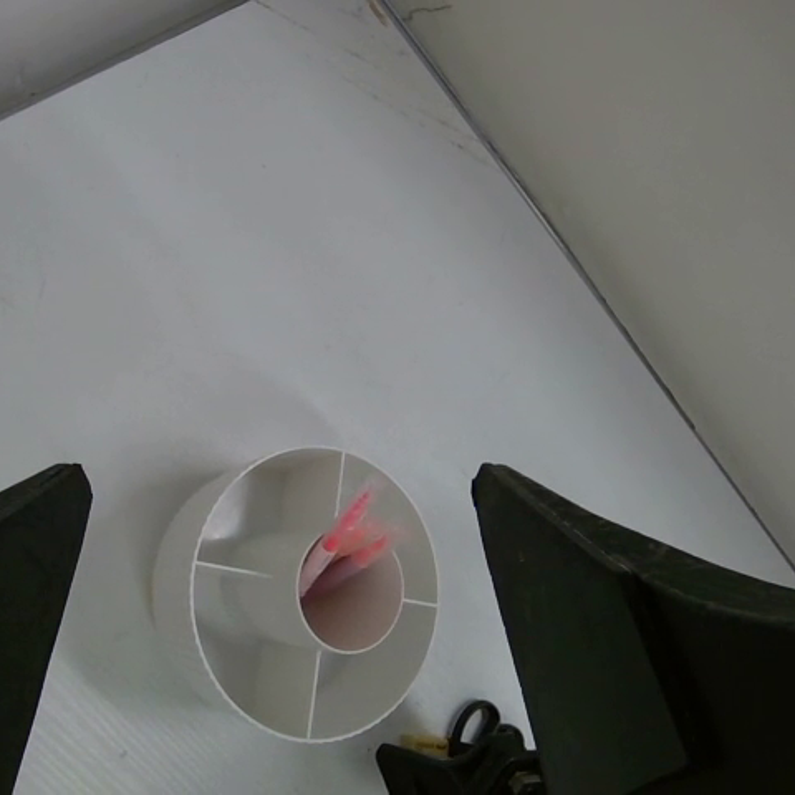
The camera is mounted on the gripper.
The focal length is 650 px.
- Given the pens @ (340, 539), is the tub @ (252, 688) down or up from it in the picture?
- Down
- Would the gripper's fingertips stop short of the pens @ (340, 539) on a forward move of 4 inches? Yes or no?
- No
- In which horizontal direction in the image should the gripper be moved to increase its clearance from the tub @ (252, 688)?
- Right
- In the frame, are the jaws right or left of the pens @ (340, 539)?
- Left
